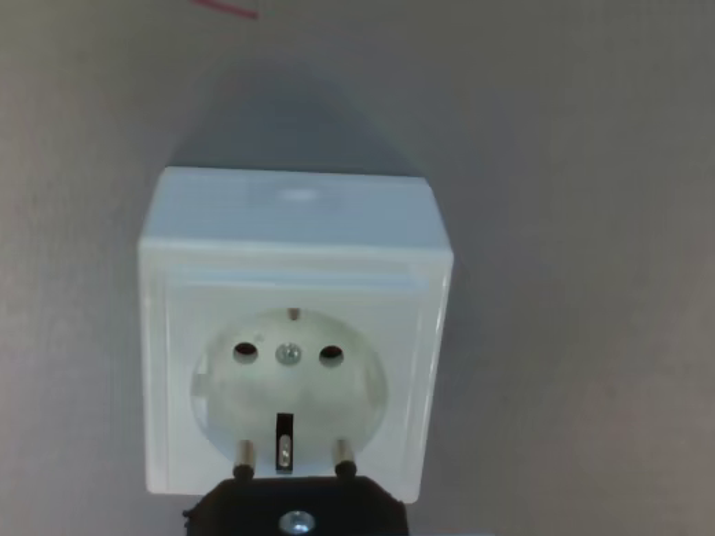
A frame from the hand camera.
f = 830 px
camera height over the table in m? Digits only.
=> 0.190
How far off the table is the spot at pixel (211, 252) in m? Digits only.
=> 0.049
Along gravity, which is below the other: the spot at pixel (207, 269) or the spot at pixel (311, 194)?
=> spot at pixel (311, 194)
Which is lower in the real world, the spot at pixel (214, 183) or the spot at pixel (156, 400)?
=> spot at pixel (214, 183)
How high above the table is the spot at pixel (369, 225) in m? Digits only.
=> 0.037
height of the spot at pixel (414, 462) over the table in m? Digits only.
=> 0.049
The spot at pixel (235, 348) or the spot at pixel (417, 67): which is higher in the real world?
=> spot at pixel (235, 348)
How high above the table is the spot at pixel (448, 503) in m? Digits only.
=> 0.000
